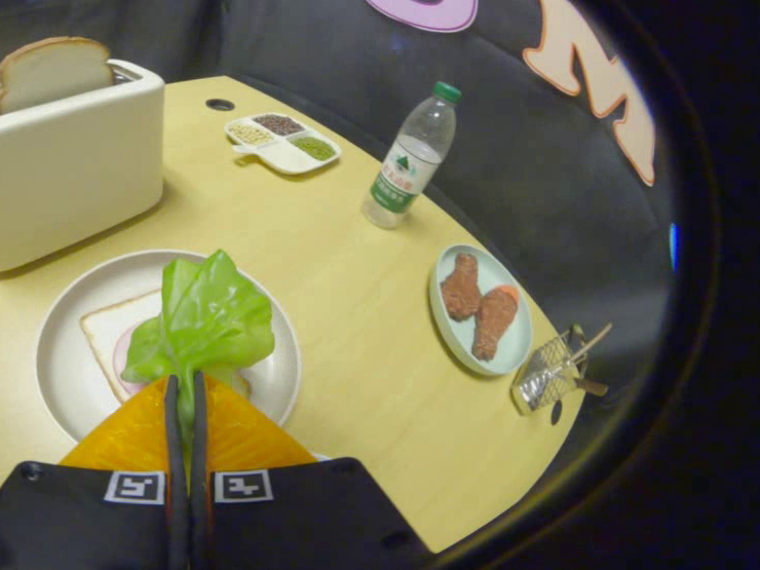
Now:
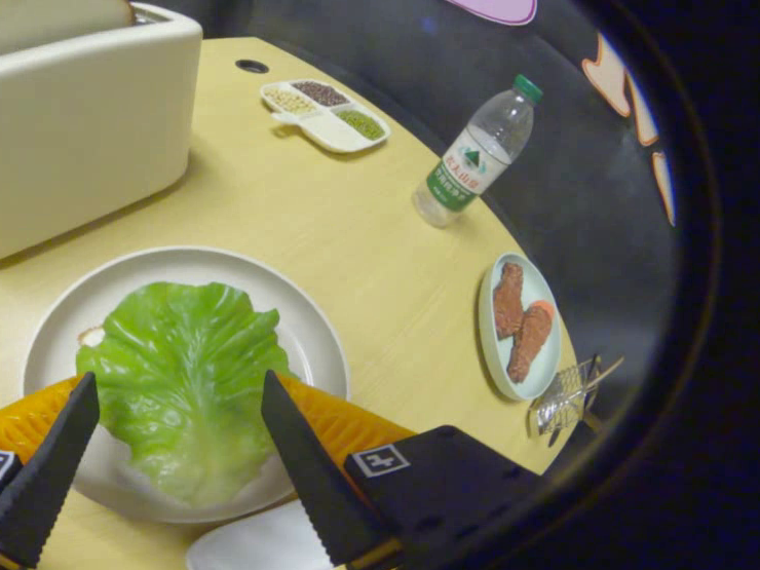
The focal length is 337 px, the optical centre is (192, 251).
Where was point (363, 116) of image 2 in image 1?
[316, 141]
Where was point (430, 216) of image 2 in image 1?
[378, 220]
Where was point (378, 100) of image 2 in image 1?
[334, 123]
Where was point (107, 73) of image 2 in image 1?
[97, 123]
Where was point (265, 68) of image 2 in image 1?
[231, 105]
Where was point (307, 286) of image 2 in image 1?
[265, 282]
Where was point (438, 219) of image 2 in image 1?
[386, 222]
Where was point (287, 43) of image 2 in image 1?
[252, 79]
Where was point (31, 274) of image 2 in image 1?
[40, 280]
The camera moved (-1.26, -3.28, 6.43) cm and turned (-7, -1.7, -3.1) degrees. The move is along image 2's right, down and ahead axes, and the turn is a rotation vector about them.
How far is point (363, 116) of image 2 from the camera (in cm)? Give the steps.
Same point in image 1: (316, 141)
Lens distortion: too large to triangulate
Depth by eye ≈ 38.2 cm
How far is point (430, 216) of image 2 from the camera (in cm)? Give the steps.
Same point in image 1: (378, 220)
Lens distortion: too large to triangulate
Depth by eye ≈ 30.6 cm
